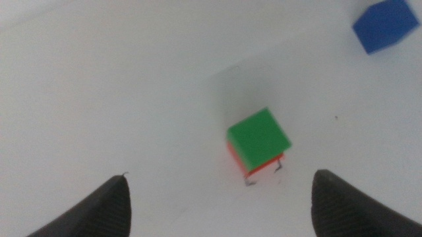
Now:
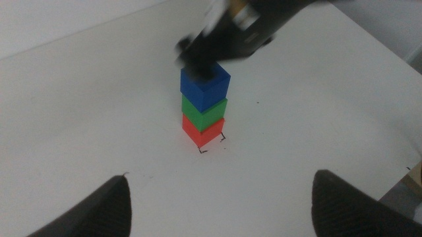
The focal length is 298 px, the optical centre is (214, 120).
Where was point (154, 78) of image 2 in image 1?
[198, 69]
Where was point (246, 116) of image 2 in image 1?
[314, 138]
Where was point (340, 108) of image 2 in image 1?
out of view
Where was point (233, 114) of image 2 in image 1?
[296, 132]
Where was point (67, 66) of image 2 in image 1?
[92, 45]
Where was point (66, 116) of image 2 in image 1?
[90, 116]
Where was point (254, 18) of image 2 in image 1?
moved
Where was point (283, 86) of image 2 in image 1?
[374, 94]
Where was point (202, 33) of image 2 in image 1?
moved
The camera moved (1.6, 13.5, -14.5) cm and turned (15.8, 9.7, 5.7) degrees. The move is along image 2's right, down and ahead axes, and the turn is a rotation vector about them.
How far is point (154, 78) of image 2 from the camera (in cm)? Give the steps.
In image 1: (198, 69)
Lens distortion: small
Corrected for the turn = (198, 69) rotated by (-15.8, -9.7, -5.7) degrees = (146, 156)
Shift in y = 156 − 78 = 78 px
Pixels from centre = 156 − 120 = 36 px
Depth = (focal length × move down − pixels from centre × move ahead) / shift = (298 × 13.5 − 36 × (-14.5)) / 78 = (4023 − (-522)) / 78 = 4545 / 78 = 58.3 cm
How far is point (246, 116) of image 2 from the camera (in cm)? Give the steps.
In image 1: (314, 138)
Lens distortion: small
Corrected for the turn = (314, 138) rotated by (-15.8, -9.7, -5.7) degrees = (269, 214)
Shift in y = 214 − 116 = 98 px
Pixels from centre = 214 − 120 = 94 px
Depth = (focal length × move down − pixels from centre × move ahead) / shift = (298 × 13.5 − 94 × (-14.5)) / 98 = (4023 − (-1363)) / 98 = 5386 / 98 = 55.0 cm
